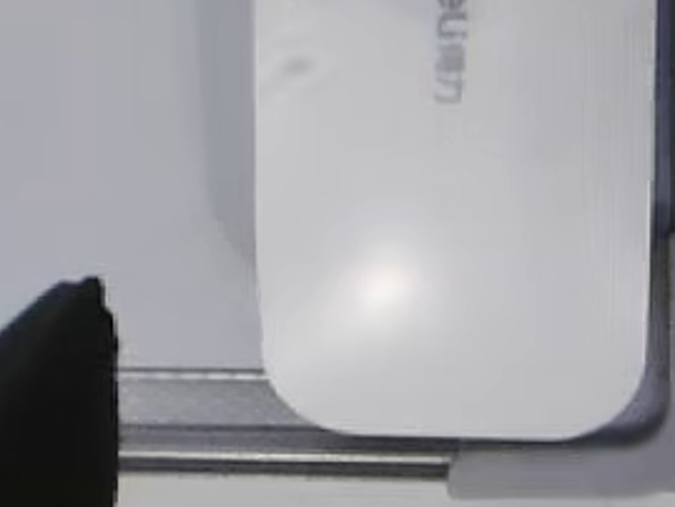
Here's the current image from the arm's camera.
If I drew a straight line from pixel 79,56 to the white eraser at 460,3, how long would it be, in meters? A rough figure will do.

0.08 meters

Let me know the depth of the white eraser at 460,3. Give it in meters. A rough figure will do.

0.19 meters

Depth check: is pixel 101,485 in front of pixel 515,74 from the camera's point of view? Write 1 for yes and 0 for no.

1

